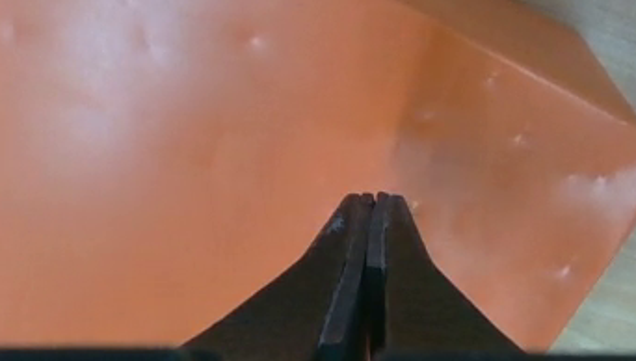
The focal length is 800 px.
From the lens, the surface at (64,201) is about 17.1 cm away.
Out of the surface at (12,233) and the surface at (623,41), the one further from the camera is the surface at (623,41).
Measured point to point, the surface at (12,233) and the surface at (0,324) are 2.4 cm apart.
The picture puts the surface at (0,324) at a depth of 18.7 cm.
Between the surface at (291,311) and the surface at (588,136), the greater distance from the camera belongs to the surface at (588,136).
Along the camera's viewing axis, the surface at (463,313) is 8.9 cm out.
